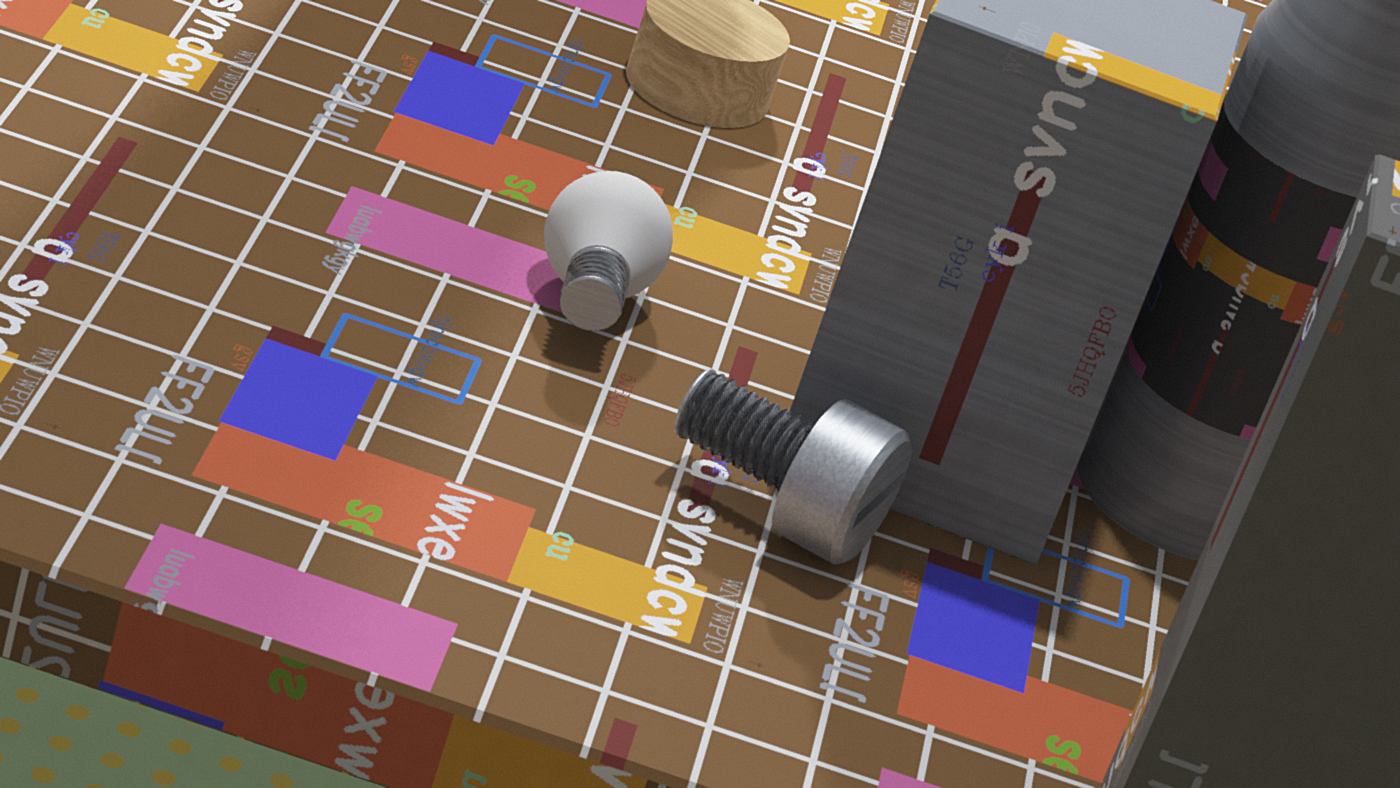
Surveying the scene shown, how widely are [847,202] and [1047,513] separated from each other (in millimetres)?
174

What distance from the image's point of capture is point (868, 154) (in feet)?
3.635

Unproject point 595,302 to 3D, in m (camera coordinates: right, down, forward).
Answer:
(-0.027, -0.024, 0.955)

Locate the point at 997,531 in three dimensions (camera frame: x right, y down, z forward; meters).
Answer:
(0.077, 0.035, 0.941)

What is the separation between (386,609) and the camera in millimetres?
852

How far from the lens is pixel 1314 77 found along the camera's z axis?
2.949 ft

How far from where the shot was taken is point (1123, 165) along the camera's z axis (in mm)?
884

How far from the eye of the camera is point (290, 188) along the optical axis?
997 millimetres

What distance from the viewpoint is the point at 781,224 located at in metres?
1.057

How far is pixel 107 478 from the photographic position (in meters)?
0.864

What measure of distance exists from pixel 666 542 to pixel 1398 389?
214 mm

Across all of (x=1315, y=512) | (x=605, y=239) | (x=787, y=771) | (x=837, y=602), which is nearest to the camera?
(x=1315, y=512)

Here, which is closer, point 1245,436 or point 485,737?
point 485,737

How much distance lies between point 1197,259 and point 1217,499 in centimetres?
6.6

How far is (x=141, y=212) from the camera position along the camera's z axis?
96.6cm

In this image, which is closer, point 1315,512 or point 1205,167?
point 1315,512

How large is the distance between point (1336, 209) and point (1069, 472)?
0.309 feet
